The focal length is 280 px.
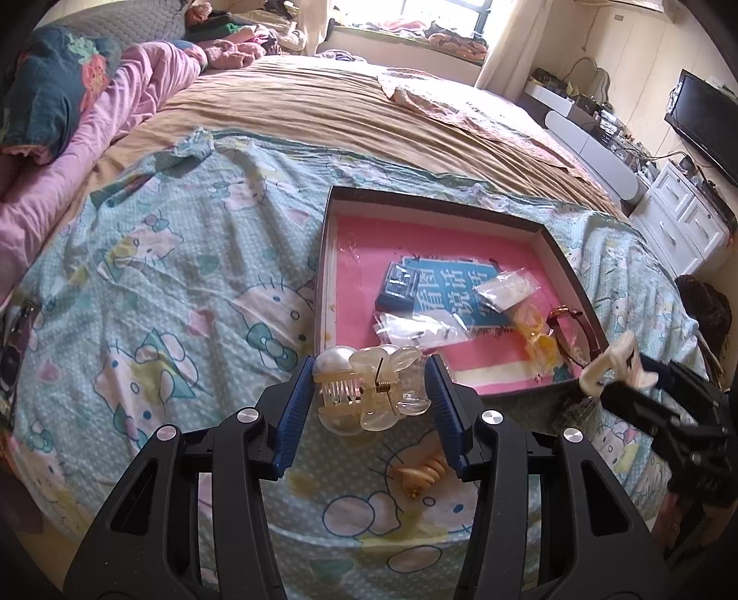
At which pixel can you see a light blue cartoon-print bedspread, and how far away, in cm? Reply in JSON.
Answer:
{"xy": [185, 296], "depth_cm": 22.3}

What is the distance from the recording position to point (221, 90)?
2.082 feet

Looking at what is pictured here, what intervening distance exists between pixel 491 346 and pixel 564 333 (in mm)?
118

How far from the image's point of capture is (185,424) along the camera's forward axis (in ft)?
0.498

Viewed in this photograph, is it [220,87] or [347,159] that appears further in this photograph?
[220,87]

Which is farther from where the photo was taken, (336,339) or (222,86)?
(222,86)

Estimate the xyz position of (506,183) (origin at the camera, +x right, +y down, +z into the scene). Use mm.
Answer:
(275, -222, 491)

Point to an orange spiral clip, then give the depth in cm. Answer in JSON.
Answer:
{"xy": [422, 473], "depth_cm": 15.4}

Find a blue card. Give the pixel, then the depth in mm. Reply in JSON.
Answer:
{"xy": [455, 291], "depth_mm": 276}

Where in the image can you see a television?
(706,120)

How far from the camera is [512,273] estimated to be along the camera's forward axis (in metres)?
0.277

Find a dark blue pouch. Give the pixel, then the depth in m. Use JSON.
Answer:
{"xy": [399, 289], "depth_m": 0.233}

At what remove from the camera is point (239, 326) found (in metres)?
0.207

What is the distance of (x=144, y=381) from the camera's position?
0.160 meters

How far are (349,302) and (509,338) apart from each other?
160mm

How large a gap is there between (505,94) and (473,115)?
201.4 cm

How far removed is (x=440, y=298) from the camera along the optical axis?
26.6cm

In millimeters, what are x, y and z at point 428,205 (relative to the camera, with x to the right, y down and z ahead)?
(72, -107, 323)

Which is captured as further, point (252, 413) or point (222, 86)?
point (222, 86)

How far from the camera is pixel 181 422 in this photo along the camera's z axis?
0.499 ft

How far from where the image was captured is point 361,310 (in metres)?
0.245

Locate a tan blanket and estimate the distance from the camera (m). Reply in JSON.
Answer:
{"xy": [351, 106], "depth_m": 0.607}

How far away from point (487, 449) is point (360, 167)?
1.336 feet
